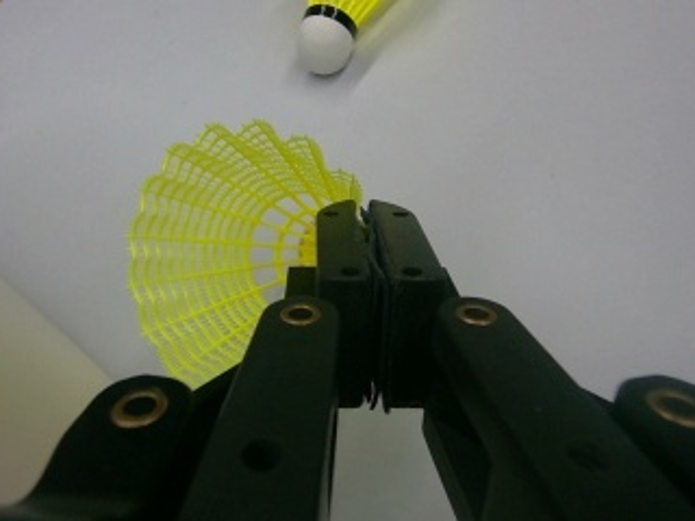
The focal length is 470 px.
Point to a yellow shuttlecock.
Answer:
[218,255]

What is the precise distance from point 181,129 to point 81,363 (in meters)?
0.119

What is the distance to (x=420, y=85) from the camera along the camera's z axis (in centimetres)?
21.8

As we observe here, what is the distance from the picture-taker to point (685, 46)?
205 millimetres

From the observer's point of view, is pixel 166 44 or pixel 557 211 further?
pixel 166 44

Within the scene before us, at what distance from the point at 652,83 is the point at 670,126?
24 millimetres

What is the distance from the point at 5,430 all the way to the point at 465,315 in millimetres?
174

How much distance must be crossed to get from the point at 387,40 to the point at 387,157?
0.077 meters

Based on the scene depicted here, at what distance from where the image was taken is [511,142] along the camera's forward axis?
0.637 ft

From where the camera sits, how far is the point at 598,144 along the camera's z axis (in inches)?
7.37

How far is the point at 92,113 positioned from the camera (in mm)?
245

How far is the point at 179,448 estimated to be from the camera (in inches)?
2.21

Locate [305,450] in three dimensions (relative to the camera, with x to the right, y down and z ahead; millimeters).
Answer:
(-5, 21, 52)

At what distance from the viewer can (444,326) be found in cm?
7.6

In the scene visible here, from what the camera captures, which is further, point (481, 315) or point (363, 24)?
point (363, 24)

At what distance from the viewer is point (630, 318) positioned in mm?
153

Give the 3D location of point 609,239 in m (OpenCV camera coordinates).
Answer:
(0.091, -0.007, 0.167)

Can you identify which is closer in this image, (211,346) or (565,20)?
(211,346)
